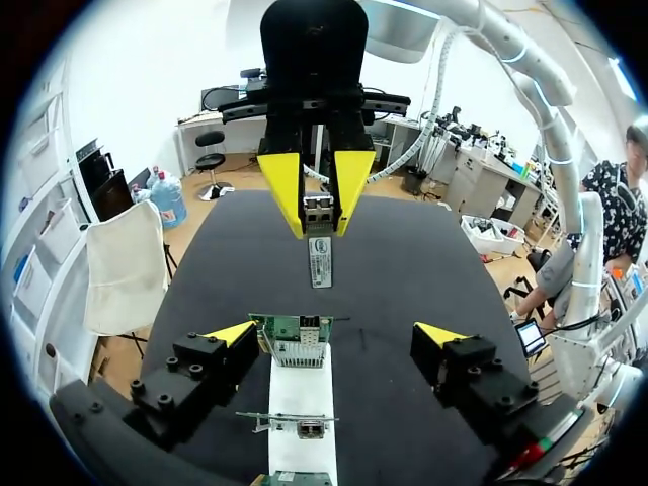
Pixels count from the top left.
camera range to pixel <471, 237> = 154.3 cm
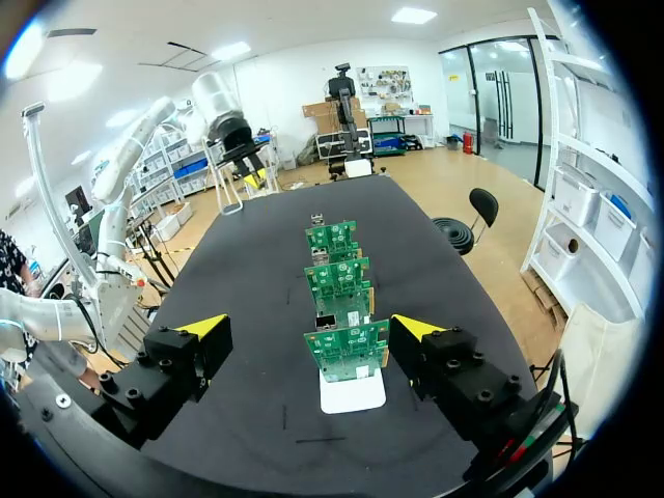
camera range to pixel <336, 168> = 251.9 cm
